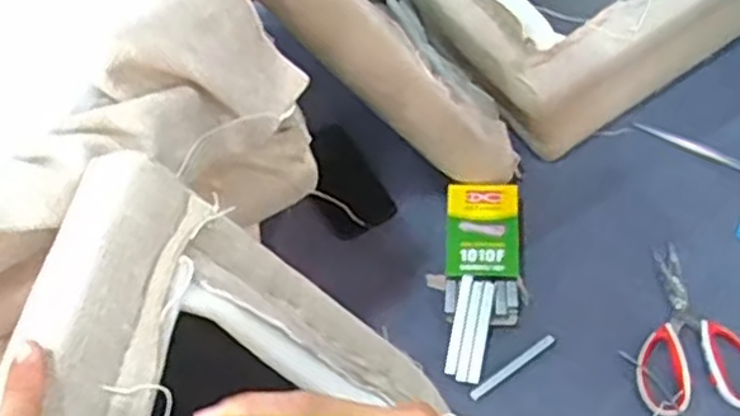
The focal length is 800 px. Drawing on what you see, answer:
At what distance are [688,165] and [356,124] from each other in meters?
0.382

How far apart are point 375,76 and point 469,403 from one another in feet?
1.042

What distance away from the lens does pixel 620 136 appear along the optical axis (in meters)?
0.908

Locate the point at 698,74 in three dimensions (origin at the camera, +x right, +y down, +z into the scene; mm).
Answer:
(384, -157, 916)

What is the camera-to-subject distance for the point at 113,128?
1.546 feet

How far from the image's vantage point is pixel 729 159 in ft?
2.828

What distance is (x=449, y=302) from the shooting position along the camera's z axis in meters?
0.807

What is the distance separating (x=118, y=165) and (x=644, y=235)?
593 mm

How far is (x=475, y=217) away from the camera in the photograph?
832 mm

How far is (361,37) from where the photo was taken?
0.649 meters

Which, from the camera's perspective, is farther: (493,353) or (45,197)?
(493,353)

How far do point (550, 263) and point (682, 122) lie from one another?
9.44 inches

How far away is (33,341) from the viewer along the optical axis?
360mm

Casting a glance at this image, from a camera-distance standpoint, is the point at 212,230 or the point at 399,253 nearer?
the point at 212,230

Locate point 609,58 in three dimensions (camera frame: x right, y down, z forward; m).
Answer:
(0.253, -0.158, 0.834)

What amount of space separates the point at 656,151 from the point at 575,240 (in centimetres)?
16.6

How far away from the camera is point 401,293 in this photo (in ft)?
2.729

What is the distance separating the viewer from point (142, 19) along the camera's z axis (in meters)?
0.486

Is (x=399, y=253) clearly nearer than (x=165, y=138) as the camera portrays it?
No

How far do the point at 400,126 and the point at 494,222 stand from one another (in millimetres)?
156

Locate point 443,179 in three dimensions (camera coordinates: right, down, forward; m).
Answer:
(0.081, -0.031, 0.877)

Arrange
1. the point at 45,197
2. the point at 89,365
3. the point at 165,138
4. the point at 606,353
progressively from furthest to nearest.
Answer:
the point at 606,353, the point at 165,138, the point at 45,197, the point at 89,365

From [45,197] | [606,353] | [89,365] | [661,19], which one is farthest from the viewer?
[661,19]
